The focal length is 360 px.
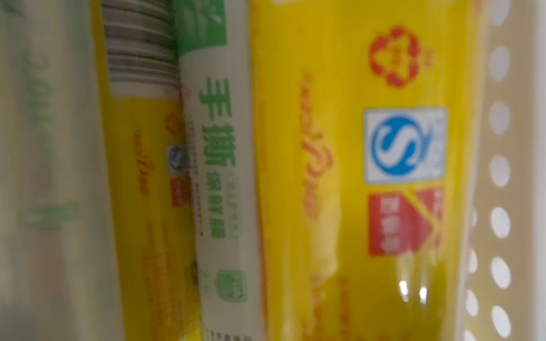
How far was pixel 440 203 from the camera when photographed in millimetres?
56

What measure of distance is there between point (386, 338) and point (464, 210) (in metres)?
0.03

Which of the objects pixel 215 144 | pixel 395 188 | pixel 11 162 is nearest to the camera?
pixel 395 188

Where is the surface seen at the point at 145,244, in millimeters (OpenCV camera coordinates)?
(-36, 21, 119)

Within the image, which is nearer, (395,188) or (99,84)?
(395,188)

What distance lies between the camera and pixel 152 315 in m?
0.12

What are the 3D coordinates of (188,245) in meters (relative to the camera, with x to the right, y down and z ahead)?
(-0.026, 0.023, 0.127)

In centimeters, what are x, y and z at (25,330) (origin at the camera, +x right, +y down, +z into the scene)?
(-4.3, 2.8, 7.8)

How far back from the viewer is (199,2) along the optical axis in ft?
0.36

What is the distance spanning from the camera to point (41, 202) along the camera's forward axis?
79mm

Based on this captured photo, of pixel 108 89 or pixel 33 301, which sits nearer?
pixel 33 301

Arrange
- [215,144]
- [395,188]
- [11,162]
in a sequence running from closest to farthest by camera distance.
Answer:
[395,188], [11,162], [215,144]

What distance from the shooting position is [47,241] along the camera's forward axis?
0.08 metres

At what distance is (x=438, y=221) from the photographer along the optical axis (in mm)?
56

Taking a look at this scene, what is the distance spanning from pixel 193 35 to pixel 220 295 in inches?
2.86

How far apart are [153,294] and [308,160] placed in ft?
0.27

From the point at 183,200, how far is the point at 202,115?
0.091 ft

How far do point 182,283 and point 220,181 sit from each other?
3.6cm

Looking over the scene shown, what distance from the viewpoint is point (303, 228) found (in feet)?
0.20

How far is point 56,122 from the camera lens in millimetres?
81

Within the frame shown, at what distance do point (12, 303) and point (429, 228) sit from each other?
76mm

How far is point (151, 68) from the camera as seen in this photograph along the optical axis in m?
0.12

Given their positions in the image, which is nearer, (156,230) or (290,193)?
(290,193)
